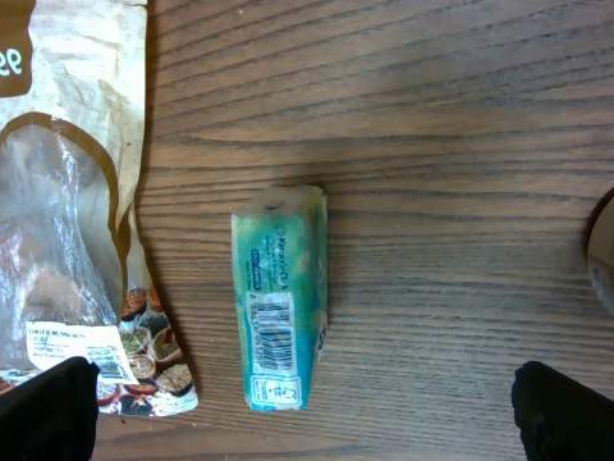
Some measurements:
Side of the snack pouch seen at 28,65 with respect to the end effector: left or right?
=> left
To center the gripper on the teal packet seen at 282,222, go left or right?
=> left
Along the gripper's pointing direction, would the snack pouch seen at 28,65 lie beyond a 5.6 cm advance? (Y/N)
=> Y
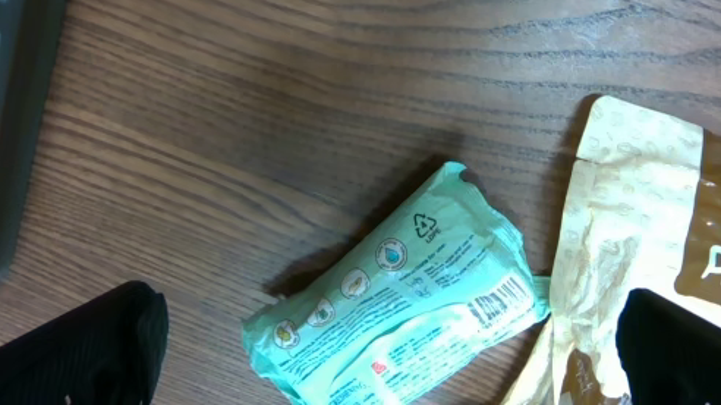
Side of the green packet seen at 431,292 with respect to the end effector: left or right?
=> right
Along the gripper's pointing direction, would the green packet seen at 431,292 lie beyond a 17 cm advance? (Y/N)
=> N
